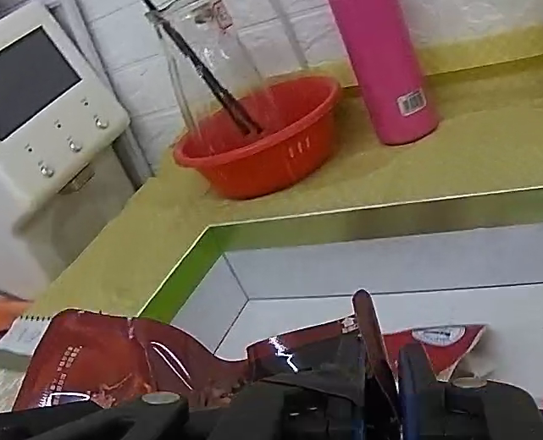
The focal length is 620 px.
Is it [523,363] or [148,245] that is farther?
[148,245]

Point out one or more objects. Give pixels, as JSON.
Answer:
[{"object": "dark packet", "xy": [329, 376]}]

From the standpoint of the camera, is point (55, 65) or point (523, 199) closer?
point (523, 199)

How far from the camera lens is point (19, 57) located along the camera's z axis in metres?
0.760

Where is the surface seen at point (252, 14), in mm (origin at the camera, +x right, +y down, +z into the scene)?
(-28, -240, 716)

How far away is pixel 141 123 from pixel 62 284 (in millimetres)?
317

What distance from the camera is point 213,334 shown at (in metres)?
0.442

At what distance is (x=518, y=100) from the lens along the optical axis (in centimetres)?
58.8

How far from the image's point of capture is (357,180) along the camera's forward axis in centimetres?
57.5

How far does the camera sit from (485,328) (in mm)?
336

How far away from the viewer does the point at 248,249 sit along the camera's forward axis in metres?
0.447

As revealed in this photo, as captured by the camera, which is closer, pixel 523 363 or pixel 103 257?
pixel 523 363

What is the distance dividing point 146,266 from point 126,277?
0.022 metres

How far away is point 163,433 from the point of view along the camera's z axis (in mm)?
87

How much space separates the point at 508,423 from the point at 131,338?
0.157 m

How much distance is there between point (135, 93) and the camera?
0.866 m

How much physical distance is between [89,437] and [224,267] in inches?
14.74

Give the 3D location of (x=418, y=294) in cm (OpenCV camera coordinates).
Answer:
(9.5, 4.9, 40.1)
